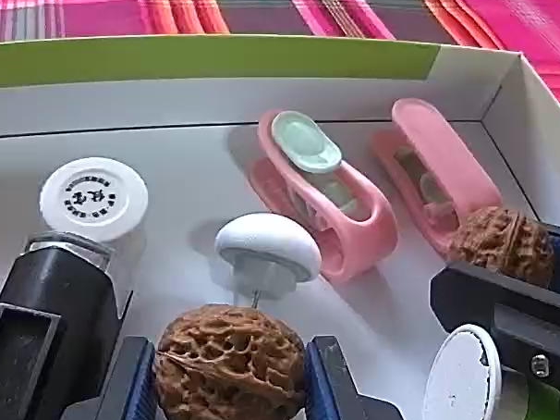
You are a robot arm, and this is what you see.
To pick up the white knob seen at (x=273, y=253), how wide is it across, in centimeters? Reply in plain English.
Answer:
About 2.0 centimeters across.
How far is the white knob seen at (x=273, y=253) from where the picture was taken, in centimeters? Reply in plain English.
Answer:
The camera is 13.2 centimeters from the white knob seen at (x=273, y=253).
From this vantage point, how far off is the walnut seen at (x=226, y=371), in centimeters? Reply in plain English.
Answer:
It's roughly 10.3 centimeters from the lens.
